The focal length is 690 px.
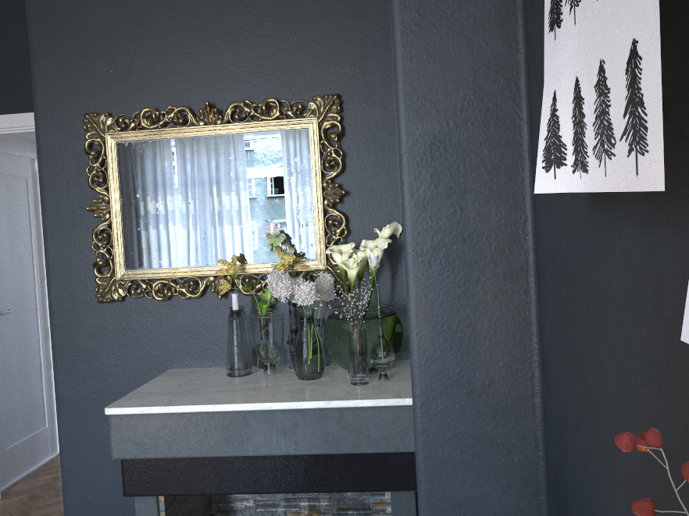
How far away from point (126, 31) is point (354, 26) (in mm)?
918

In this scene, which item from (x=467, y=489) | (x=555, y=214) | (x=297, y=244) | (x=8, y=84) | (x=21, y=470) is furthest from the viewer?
(x=21, y=470)

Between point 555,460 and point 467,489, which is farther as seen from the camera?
point 467,489

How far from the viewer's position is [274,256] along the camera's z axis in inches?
108

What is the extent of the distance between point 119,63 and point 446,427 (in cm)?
202

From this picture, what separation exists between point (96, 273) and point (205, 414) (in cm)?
94

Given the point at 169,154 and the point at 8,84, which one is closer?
the point at 169,154

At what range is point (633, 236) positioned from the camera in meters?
0.88

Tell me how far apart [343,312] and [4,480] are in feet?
10.1

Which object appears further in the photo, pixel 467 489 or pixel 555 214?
pixel 467 489

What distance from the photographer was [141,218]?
2796 millimetres

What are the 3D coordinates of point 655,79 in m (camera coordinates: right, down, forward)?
(0.23, -0.13, 0.50)

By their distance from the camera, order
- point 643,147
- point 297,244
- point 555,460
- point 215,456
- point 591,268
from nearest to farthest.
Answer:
point 643,147
point 591,268
point 555,460
point 215,456
point 297,244

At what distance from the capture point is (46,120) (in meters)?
2.84

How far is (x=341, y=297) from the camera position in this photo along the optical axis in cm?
275

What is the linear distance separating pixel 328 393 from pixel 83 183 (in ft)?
4.56

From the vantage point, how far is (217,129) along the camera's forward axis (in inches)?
108

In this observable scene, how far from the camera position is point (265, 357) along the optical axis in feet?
8.46

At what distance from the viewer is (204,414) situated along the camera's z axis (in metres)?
2.20

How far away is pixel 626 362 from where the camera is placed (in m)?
0.93

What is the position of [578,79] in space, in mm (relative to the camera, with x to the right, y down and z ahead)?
(246, -188, 727)

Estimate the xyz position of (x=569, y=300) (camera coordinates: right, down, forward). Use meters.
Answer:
(0.41, 0.08, 1.27)

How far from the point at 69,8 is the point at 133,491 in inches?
74.9
